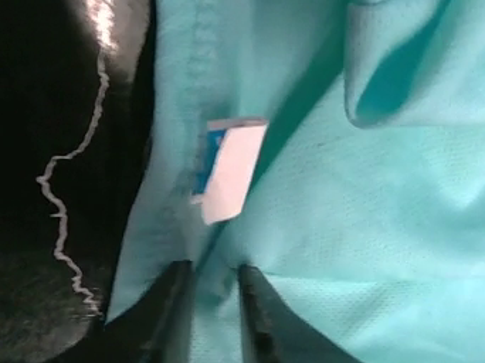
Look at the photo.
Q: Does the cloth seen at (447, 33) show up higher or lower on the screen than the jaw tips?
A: higher
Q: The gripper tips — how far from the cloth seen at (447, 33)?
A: 83 millimeters
